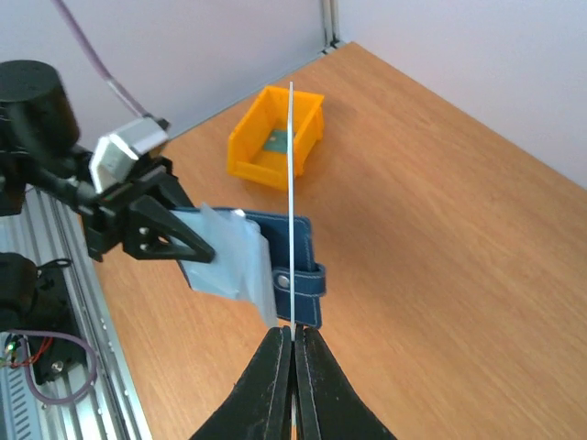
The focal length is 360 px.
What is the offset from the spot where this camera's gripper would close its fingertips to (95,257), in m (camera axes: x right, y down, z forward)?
(-0.173, 0.001, 0.222)

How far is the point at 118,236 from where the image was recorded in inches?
12.56

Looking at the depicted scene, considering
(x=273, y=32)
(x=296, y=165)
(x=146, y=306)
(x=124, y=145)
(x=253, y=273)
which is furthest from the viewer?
(x=273, y=32)

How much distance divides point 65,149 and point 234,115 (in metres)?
0.481

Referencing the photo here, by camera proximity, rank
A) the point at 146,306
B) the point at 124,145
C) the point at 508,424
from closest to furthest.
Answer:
the point at 124,145 < the point at 508,424 < the point at 146,306

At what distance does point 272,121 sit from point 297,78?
153 mm

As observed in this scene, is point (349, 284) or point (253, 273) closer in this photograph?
point (253, 273)

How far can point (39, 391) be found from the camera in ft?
1.646

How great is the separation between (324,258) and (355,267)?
0.049m

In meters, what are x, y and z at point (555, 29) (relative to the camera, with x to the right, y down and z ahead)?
(0.338, -0.240, 0.457)

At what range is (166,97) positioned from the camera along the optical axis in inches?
29.77

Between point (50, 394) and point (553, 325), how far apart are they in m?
0.675

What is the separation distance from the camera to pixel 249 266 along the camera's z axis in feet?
0.948

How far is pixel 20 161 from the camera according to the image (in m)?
0.327

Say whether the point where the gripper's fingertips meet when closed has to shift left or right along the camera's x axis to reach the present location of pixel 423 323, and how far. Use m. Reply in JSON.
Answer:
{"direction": "right", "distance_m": 0.174}

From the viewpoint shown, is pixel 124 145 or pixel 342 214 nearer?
pixel 124 145

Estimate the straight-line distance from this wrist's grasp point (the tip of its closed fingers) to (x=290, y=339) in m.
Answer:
0.012

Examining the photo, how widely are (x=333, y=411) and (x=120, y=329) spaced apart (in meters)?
0.569

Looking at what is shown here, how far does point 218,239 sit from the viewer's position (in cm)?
30.6

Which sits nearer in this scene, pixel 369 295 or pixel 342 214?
pixel 369 295

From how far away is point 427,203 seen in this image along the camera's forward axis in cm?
56.9

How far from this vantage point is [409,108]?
0.687m

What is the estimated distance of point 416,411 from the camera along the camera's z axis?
0.421 m

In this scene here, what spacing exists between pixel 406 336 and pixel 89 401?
438mm

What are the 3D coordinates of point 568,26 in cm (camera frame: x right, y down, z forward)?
(34.4, -23.7, 44.3)

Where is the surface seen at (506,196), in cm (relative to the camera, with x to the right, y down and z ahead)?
(33.3, -3.2, 55.2)

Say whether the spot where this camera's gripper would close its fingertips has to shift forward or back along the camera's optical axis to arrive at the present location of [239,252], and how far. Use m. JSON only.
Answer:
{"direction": "forward", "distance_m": 0.201}
